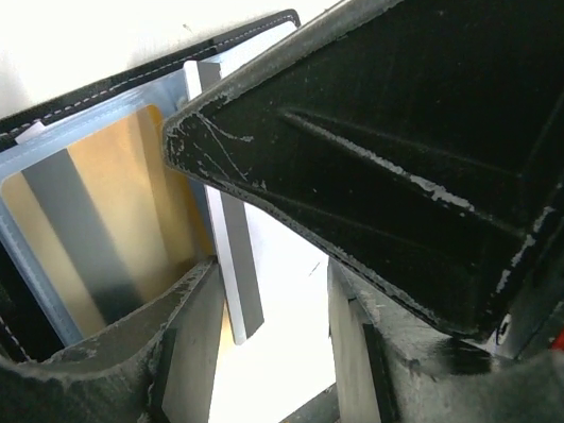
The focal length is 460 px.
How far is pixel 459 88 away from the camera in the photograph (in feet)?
0.228

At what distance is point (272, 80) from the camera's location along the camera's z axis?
8.3 centimetres

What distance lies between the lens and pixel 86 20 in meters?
0.121

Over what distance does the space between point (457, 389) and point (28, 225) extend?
90 millimetres

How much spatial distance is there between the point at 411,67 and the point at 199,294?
2.73 inches

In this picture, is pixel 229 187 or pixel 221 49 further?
pixel 221 49

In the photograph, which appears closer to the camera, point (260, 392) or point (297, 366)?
point (260, 392)

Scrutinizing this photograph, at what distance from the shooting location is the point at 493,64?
0.066m

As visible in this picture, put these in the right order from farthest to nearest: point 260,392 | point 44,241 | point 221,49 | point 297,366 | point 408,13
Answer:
point 297,366 → point 260,392 → point 221,49 → point 44,241 → point 408,13

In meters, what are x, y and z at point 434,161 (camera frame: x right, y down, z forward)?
(0.025, -0.008, 0.077)

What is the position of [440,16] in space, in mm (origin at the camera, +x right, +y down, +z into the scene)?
(23, -28, 65)

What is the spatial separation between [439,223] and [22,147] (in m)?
0.087

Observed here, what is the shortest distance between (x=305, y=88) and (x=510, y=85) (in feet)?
0.107

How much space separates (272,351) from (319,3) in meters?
0.160

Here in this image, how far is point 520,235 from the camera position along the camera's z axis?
0.070 metres

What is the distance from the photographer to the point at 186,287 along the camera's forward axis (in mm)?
112

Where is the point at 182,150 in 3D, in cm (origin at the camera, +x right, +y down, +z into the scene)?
(-2.2, -1.4, 10.2)

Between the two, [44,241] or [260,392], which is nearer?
[44,241]

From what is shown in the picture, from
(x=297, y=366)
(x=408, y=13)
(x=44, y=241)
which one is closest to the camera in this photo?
(x=408, y=13)

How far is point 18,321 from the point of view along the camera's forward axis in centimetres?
10.1

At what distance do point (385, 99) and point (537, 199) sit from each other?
28 mm

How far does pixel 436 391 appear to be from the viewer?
1.88 inches

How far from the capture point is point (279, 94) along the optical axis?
0.084 meters
